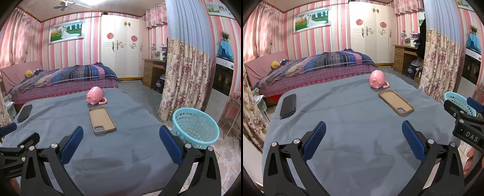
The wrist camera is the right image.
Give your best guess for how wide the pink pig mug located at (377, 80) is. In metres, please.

Approx. 0.084 metres.

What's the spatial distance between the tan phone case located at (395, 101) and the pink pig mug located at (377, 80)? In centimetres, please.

Approx. 13.2 centimetres.

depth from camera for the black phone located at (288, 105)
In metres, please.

Approx. 0.304 metres.

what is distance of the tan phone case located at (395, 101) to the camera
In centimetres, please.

Approx. 34.1 centimetres.

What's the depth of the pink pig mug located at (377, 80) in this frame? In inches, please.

Approx. 16.2 inches.

